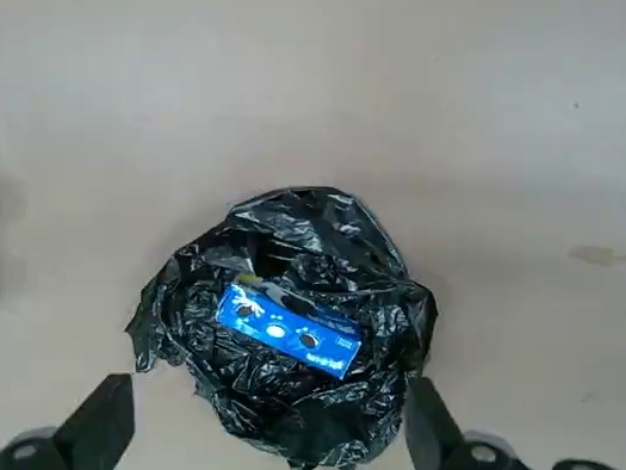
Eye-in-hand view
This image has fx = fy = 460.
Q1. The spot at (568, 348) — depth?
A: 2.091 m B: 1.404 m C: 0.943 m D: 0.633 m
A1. D

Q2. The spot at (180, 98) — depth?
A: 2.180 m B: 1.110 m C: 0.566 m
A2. C

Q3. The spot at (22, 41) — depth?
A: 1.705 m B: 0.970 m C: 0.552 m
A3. C

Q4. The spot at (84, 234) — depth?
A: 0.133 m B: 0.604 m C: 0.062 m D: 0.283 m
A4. B

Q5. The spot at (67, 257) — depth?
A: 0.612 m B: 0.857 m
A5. A

